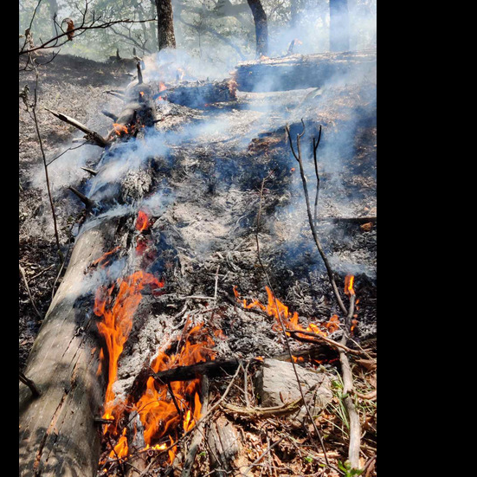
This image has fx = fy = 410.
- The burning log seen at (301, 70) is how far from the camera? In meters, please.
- 4.008m
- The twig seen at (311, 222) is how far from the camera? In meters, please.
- 1.267m
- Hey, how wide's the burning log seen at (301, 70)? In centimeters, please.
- 33.2cm
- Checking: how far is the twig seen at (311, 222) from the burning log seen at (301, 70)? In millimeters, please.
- 3248mm
